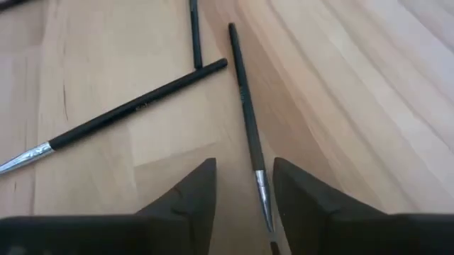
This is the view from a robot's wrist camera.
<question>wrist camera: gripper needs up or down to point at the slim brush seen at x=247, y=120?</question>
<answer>Up.</answer>
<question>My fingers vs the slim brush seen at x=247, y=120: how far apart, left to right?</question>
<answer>0.2 cm to the right.</answer>
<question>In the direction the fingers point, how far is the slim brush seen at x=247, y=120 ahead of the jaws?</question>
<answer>Around 2.4 cm.</answer>
